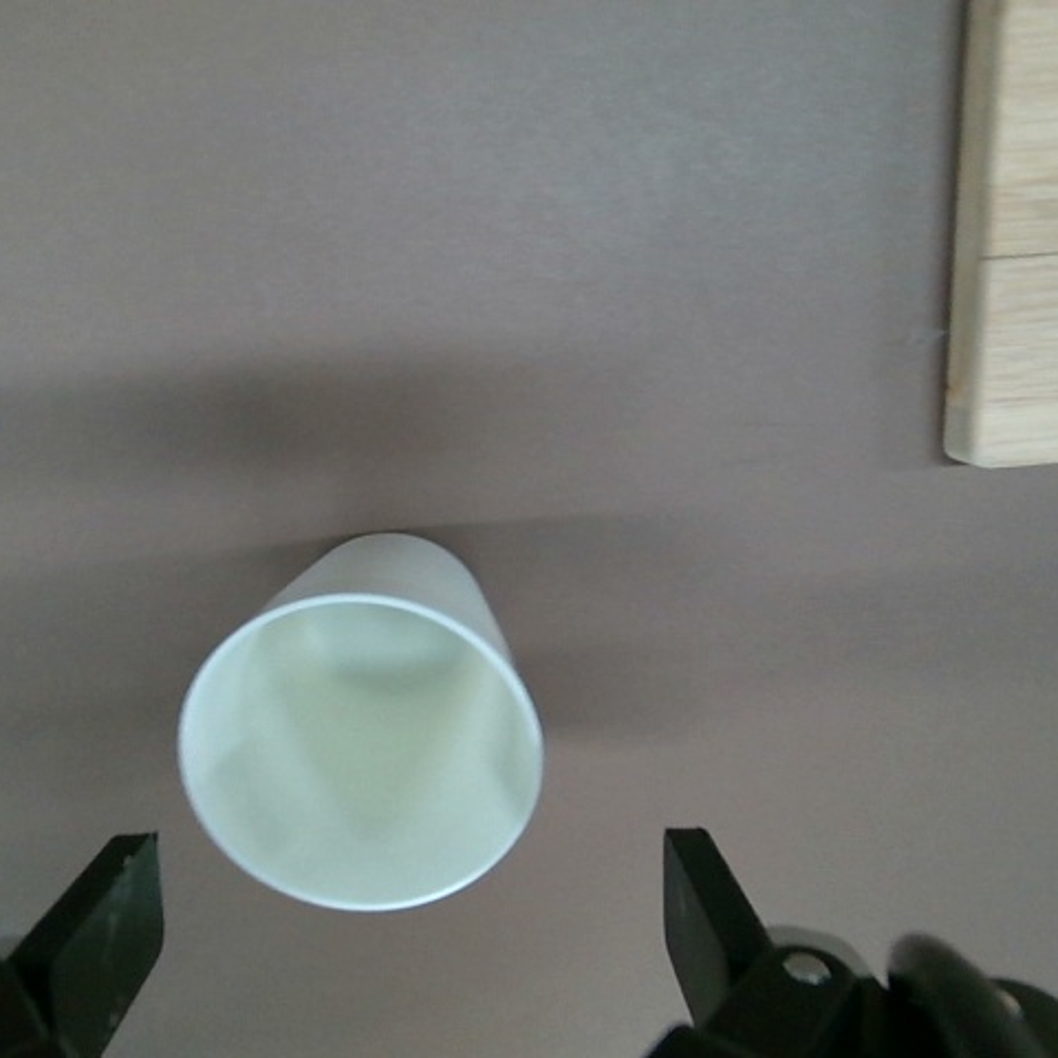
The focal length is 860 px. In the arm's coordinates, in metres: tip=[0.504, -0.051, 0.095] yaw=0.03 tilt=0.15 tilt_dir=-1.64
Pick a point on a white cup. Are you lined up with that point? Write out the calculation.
White cup: pixel (362, 732)
Where the gripper would land: (433, 649)
Offset right in the picture ≈ -0.020 m
Offset up in the picture ≈ -0.016 m
Picture right, in the arm's axes = (cos(yaw), sin(yaw)) = (cos(0.03), sin(0.03)) = (1.000, 0.030)
Picture up, in the arm's axes = (-sin(yaw), cos(yaw)) = (-0.030, 1.000)
Move = offset right × picture right + offset up × picture up = -0.020 × (1.000, 0.030) + (-0.016) × (-0.030, 1.000) = (-0.020, -0.017) m
Goal = tip + move = (0.504, -0.051) + (-0.020, -0.017) = (0.484, -0.068) m
Distance to move = √((-0.020)² + (-0.017)²) = 0.026 m
Lined up (within 0.02 m)? 0.026 ≥ 0.02, so no
